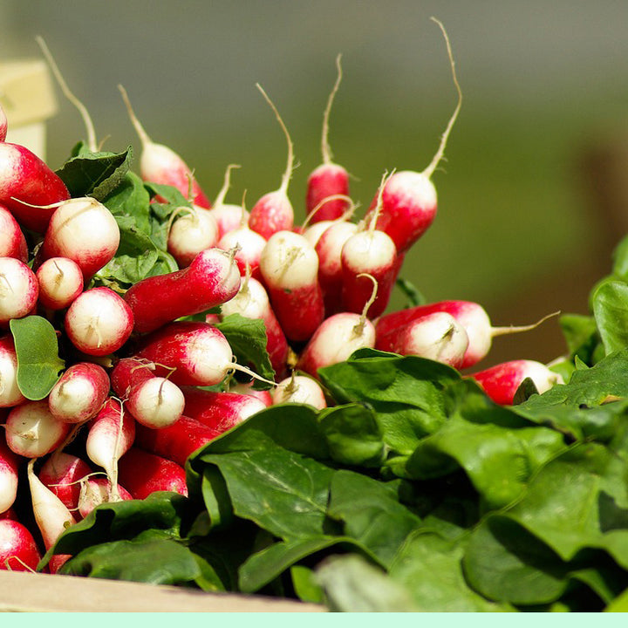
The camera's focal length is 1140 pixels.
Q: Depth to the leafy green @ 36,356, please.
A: 39.8cm
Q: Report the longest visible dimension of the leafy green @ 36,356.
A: 2.9cm
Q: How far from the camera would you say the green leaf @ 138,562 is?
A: 35.6cm
